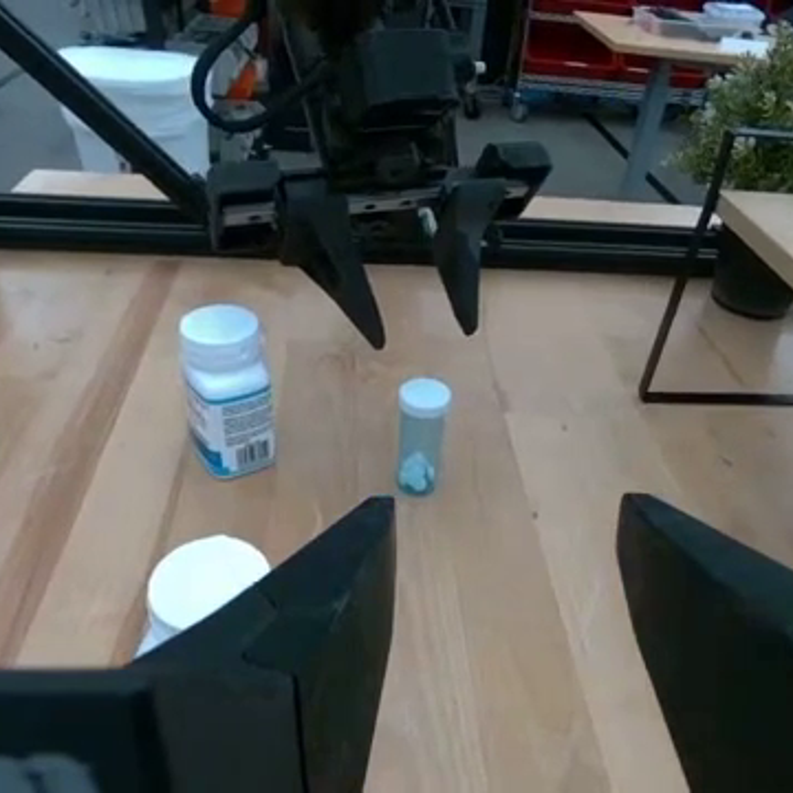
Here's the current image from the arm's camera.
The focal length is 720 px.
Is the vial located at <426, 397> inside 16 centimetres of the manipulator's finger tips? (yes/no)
no

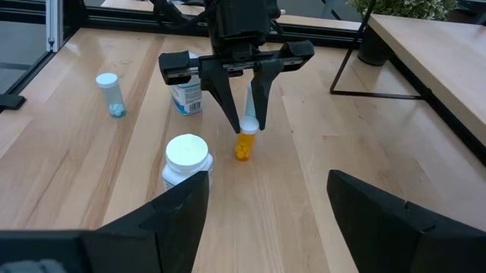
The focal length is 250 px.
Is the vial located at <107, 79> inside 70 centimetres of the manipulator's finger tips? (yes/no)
yes

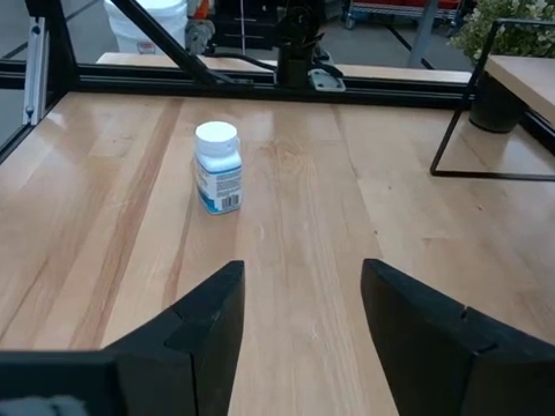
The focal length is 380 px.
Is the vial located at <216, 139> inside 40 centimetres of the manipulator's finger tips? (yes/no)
yes

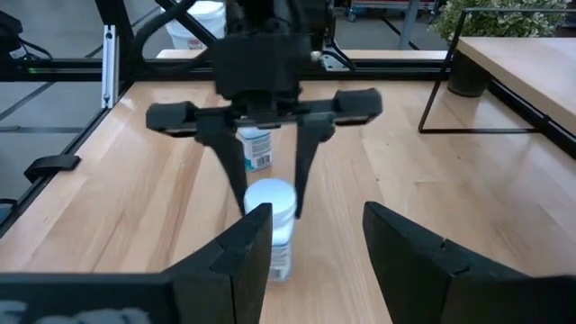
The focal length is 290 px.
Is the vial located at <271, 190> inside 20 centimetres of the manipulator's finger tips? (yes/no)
yes

